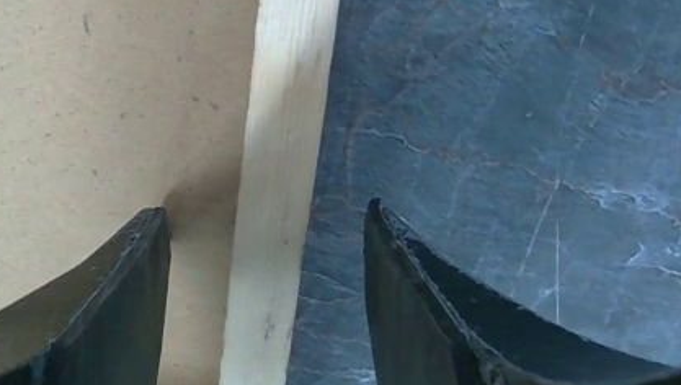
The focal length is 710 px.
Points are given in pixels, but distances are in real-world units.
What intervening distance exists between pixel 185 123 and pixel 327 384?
80 mm

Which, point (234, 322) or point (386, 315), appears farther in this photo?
point (234, 322)

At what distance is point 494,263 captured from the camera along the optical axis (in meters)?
0.173

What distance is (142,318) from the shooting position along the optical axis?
0.368 ft

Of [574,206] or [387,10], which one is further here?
[574,206]

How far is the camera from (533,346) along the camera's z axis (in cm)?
8.0

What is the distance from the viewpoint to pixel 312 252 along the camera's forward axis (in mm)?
169

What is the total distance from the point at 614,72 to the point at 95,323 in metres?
0.120

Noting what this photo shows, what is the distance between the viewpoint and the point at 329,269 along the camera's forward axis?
0.563ft

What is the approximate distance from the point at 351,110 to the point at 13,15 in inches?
2.89

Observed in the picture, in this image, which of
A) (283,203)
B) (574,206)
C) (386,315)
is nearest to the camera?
(386,315)

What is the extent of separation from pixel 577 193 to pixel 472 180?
24 millimetres

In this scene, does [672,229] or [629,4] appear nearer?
[629,4]

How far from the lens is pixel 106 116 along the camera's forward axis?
0.145 metres

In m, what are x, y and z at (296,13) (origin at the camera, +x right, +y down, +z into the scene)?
(-0.009, -0.034, 0.133)

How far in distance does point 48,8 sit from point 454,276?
95mm

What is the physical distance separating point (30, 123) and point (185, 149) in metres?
0.034

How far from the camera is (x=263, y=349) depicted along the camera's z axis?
0.159m

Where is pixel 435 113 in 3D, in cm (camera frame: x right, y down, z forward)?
(2.0, -1.8, 15.7)

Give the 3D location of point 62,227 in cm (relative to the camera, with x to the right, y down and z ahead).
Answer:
(-6.3, 0.8, 15.5)

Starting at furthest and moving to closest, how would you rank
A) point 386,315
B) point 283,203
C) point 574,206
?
point 574,206 → point 283,203 → point 386,315

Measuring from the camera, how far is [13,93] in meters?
0.142

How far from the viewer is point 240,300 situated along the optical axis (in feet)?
0.506
